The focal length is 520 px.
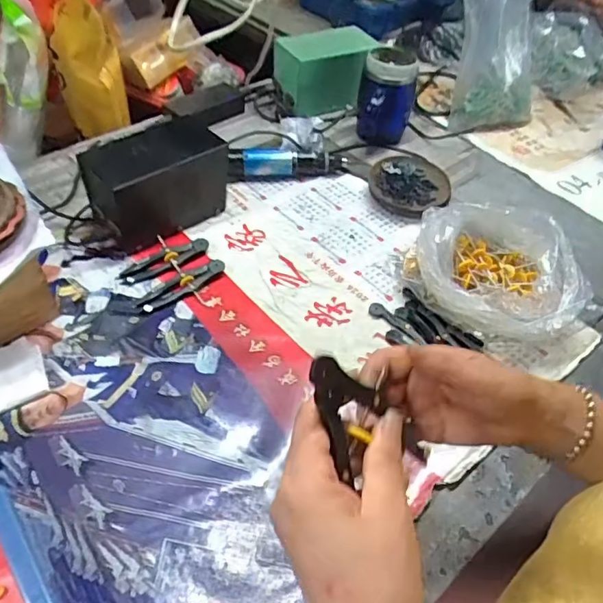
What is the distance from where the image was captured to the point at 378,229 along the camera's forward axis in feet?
2.327

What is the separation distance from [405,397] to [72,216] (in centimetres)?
48.9

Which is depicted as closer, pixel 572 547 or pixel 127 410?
pixel 572 547

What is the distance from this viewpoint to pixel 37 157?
776mm

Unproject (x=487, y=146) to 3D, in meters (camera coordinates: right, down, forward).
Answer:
(0.306, -0.254, 0.857)

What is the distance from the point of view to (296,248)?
0.668 meters

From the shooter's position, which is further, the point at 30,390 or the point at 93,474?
the point at 30,390

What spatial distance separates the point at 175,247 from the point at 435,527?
423 millimetres

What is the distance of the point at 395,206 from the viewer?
721 mm

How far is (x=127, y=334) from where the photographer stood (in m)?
0.561

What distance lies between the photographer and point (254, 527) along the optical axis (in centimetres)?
43.1

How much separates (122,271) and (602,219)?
652 mm

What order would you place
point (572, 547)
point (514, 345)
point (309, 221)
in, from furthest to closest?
point (309, 221) → point (514, 345) → point (572, 547)

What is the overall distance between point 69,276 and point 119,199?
4.22 inches

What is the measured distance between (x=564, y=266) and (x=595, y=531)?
0.344 m

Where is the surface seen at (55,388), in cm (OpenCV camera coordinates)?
(-24.3, 8.6, 51.6)

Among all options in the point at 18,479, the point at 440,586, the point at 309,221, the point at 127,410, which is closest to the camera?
the point at 440,586

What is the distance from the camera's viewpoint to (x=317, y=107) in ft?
3.304

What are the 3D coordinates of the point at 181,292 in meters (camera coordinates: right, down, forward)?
(-0.136, -0.011, 0.593)

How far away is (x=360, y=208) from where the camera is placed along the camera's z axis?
0.735 meters

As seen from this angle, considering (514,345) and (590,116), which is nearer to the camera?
(514,345)

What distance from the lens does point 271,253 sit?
656 mm

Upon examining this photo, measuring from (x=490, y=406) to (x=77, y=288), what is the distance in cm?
46.2
